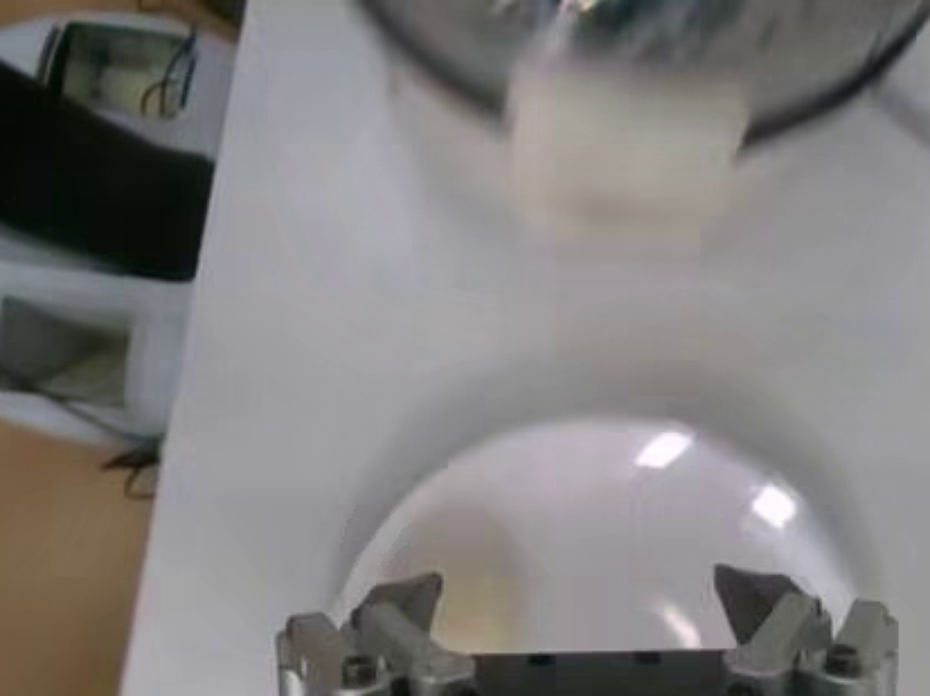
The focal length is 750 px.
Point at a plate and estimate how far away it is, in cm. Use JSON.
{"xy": [602, 483], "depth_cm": 43.8}
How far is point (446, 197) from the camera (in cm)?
46.2
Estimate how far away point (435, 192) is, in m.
0.46
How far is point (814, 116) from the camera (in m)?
0.33
